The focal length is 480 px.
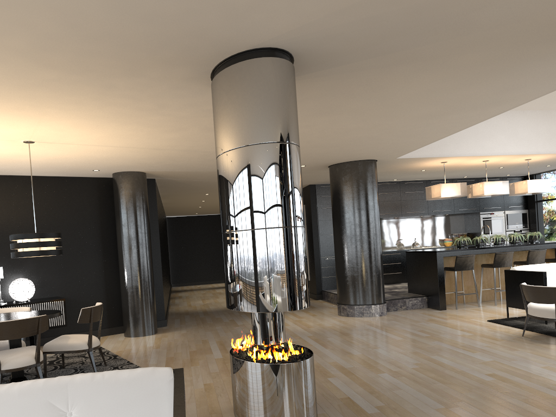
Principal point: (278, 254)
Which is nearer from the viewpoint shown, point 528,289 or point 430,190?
point 528,289

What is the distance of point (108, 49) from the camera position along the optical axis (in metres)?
3.18

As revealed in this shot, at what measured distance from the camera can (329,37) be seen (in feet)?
10.6

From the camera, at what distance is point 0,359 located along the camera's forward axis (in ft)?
15.6

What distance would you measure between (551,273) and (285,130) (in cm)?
582

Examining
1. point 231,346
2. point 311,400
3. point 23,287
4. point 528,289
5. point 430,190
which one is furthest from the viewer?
point 430,190

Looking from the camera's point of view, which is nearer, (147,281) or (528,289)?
(528,289)

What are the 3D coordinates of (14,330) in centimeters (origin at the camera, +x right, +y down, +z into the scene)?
(-259, 75, 471)

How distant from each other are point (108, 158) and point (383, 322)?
4877 millimetres

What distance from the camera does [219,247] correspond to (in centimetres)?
1905

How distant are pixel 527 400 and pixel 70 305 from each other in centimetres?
684

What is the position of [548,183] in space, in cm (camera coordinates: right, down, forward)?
(527, -139, 936)

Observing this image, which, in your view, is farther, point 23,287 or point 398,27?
point 23,287

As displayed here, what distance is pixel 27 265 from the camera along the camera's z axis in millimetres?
7611

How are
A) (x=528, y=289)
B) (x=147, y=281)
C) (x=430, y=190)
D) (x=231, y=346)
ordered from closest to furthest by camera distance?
(x=231, y=346) → (x=528, y=289) → (x=147, y=281) → (x=430, y=190)

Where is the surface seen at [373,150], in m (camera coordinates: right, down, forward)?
(1.48, -1.62, 7.45)

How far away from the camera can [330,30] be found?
10.2 feet

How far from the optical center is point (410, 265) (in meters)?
9.54

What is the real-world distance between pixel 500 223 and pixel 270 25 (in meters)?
11.0

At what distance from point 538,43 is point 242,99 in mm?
2254

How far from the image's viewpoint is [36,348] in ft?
16.1

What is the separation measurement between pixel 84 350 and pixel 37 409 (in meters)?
3.48

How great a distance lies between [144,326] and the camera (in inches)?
313
